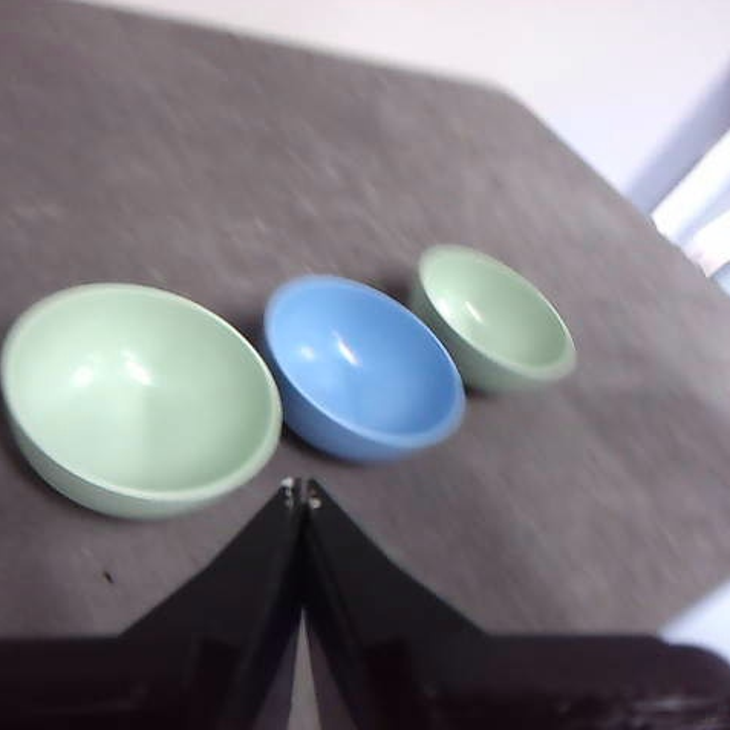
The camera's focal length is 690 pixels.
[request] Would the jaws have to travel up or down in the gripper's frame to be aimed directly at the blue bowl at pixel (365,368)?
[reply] down
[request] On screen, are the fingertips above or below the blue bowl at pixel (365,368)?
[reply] below
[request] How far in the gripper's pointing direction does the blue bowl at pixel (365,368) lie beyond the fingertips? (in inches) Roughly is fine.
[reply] approximately 14 inches
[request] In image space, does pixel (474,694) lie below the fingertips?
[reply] yes
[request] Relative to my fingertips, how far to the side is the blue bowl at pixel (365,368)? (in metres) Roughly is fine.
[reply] right: 0.04 metres
